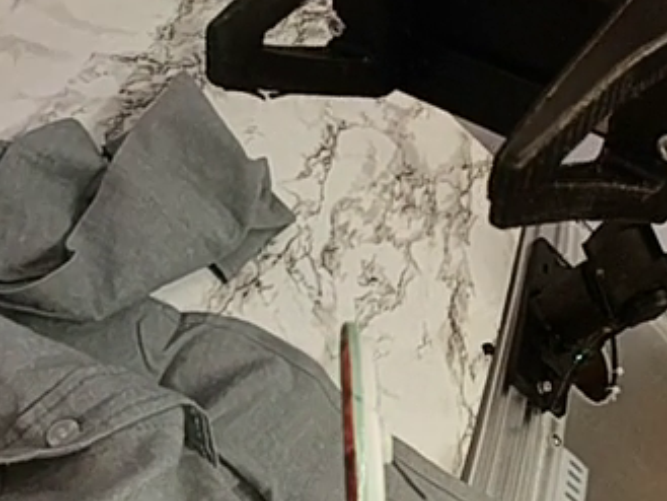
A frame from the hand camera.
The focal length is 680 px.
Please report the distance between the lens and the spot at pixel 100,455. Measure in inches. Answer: It's roughly 7.9 in from the lens.
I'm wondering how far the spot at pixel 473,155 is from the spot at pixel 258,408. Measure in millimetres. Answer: 421 mm or so.
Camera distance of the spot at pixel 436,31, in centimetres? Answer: 19.5 cm from the camera.
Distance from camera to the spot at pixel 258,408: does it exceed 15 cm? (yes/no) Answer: Yes
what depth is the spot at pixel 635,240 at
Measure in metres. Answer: About 0.508 m from the camera.
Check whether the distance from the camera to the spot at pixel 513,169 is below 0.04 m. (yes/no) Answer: No
